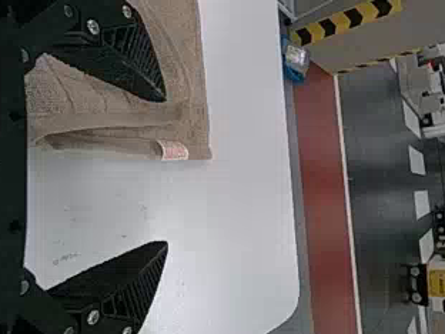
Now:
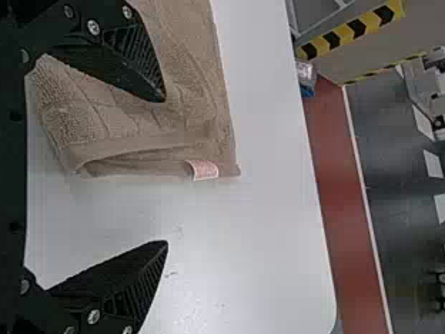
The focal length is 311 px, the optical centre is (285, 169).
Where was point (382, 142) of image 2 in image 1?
[369, 134]
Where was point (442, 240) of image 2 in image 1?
[418, 235]
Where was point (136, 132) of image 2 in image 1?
[103, 108]
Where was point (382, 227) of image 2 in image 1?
[361, 218]
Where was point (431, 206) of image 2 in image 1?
[410, 201]
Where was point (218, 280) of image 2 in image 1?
[180, 260]
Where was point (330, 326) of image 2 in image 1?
[291, 310]
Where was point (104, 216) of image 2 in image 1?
[65, 190]
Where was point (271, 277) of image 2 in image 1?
[235, 260]
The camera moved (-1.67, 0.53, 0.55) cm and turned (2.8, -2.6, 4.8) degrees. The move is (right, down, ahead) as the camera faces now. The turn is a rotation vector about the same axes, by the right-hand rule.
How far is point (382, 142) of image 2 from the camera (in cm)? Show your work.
In image 1: (369, 134)
Lens distortion: small
Without the rotation = (369, 134) rotated by (-2.8, 2.6, -4.8) degrees = (381, 141)
Parallax in x = 381 - 382 = -1 px, too small to triangulate
Estimated depth: about 396.2 cm
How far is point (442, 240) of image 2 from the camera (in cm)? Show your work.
In image 1: (418, 235)
Lens distortion: small
Without the rotation = (418, 235) rotated by (-2.8, 2.6, -4.8) degrees = (443, 240)
Parallax in x = 443 - 442 = 1 px, too small to triangulate
Estimated depth: about 577.2 cm
